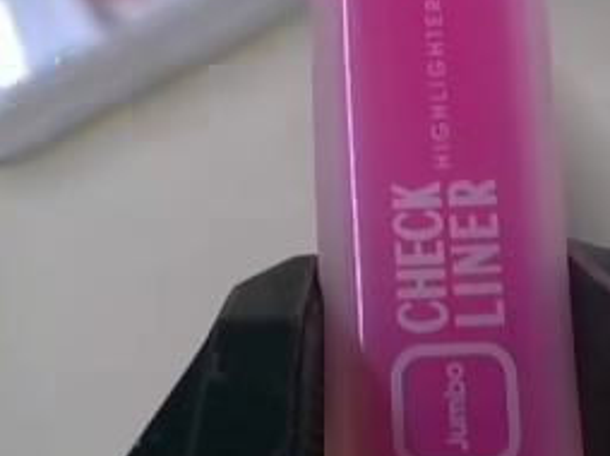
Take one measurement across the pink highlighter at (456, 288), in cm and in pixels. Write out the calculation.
Actual size ~ 2.3 cm
Edge pixels: (325, 293), (565, 284)
Size in the image = sqrt((565 - 325)**2 + (293 - 284)**2) = 240 px
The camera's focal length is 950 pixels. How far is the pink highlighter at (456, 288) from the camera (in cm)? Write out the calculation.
Distance = focal length * actual size / size in the image = 950 * 2.3 / 240 = 9.1 cm
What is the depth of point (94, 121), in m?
0.175
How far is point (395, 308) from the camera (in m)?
0.089
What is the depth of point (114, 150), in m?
0.173
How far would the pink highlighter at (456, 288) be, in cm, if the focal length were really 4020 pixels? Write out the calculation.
Distance = focal length * actual size / size in the image = 4020 * 2.3 / 240 = 38.5 cm
